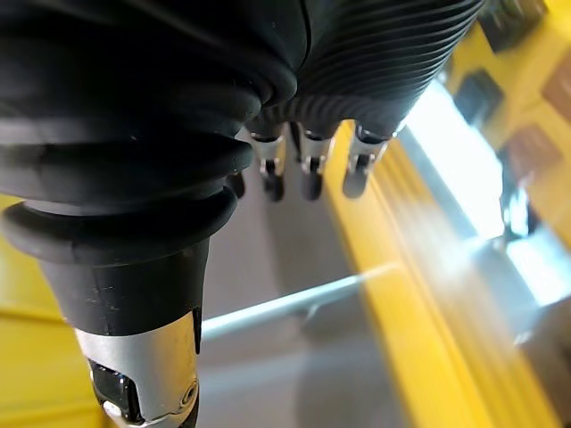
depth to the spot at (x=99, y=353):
8 centimeters
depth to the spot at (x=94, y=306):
7 centimeters
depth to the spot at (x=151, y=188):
5 centimeters
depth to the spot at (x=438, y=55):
9 centimeters
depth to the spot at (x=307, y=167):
16 centimeters
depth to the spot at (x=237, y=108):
7 centimeters
